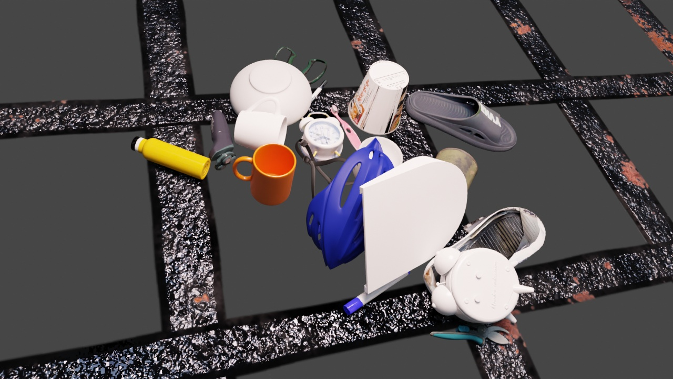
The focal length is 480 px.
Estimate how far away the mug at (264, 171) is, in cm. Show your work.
Edges: (232, 167), (295, 167)
True size ≈ 11.8 cm
Size in the image = 295 − 232 = 63 px
Distance from the camera = focal length × true size / size in the image = 480 × 11.8 / 63 = 89.9 cm
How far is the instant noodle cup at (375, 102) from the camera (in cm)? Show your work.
Edges: (401, 65), (363, 131)
True size ≈ 16.5 cm
Size in the image = √((401 − 363)² + (131 − 65)²) = 76 px
Distance from the camera = focal length × true size / size in the image = 480 × 16.5 / 76 = 104.2 cm
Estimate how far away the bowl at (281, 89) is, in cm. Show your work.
Edges: (229, 91), (311, 91)
True size ≈ 17.5 cm
Size in the image = 311 − 229 = 82 px
Distance from the camera = focal length × true size / size in the image = 480 × 17.5 / 82 = 102.4 cm
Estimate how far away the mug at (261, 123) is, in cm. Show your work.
Edges: (234, 124), (288, 124)
True size ≈ 10.5 cm
Size in the image = 288 − 234 = 54 px
Distance from the camera = focal length × true size / size in the image = 480 × 10.5 / 54 = 93.3 cm
